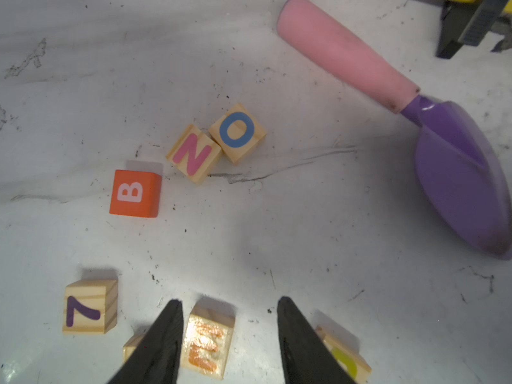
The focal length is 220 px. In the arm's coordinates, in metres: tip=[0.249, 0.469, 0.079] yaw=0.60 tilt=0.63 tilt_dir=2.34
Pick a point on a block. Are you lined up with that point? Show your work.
Block: at (89, 312)
Where the gripper would land if lowered vertically: (238, 279)
Error right in the image ≈ -0.098 m
Error up in the image ≈ -0.019 m
Image right, in the arm's axes = (cos(yaw), sin(yaw)) = (cos(0.60), sin(0.60)) = (0.825, 0.565)
Image up, in the arm's axes = (-sin(yaw), cos(yaw)) = (-0.565, 0.825)
Move = error right × image right + error up × image up = -0.098 × (0.825, 0.565) + (-0.019) × (-0.565, 0.825) = (-0.070, -0.071) m
New position = tip + move = (0.249, 0.469) + (-0.070, -0.071) = (0.179, 0.398) m
Distance to move = √((-0.070)² + (-0.071)²) = 0.100 m
Lined up (within 0.02 m)? 0.100 ≥ 0.02, so no
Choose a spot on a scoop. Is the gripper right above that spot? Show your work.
Scoop: at (460, 175)
Where the gripper would land if lowered vertically: (238, 279)
Error right in the image ≈ 0.129 m
Error up in the image ≈ 0.062 m
Image right, in the arm's axes = (cos(yaw), sin(yaw)) = (cos(0.60), sin(0.60)) = (0.825, 0.565)
Image up, in the arm's axes = (-sin(yaw), cos(yaw)) = (-0.565, 0.825)
Move = error right × image right + error up × image up = 0.129 × (0.825, 0.565) + 0.062 × (-0.565, 0.825) = (0.071, 0.124) m
New position = tip + move = (0.249, 0.469) + (0.071, 0.124) = (0.320, 0.593) m
Distance to move = √(0.071² + 0.124²) = 0.143 m
Lined up (within 0.02 m)? 0.143 ≥ 0.02, so no
